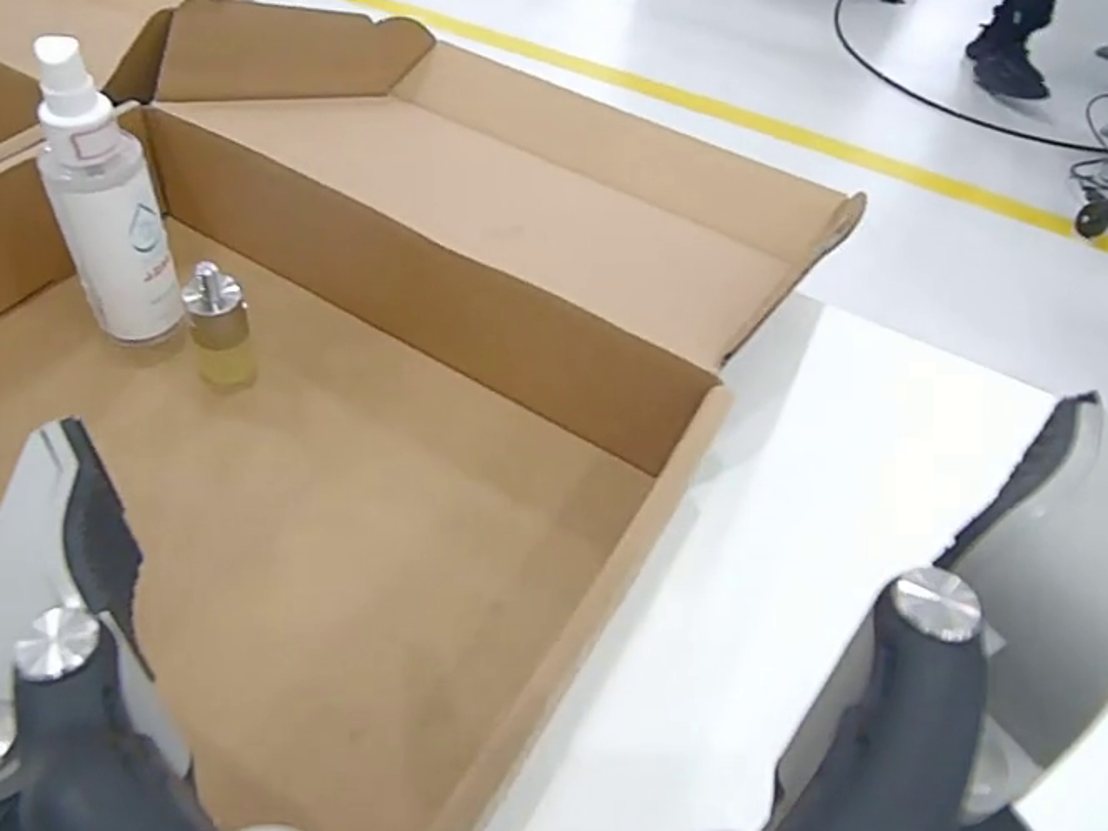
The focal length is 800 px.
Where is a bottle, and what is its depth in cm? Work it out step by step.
Location: (97, 179)
Opposite edges: (50, 37), (151, 341)
Size in pixels = √((151 - 50)² + (341 - 37)²) = 320 px
Physical size ≈ 14.0 cm
Depth = focal length · physical size / size in pixels = 800 · 14.0 / 320 = 35.0 cm
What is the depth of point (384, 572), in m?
0.316
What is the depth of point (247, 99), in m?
0.457
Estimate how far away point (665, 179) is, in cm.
52.6
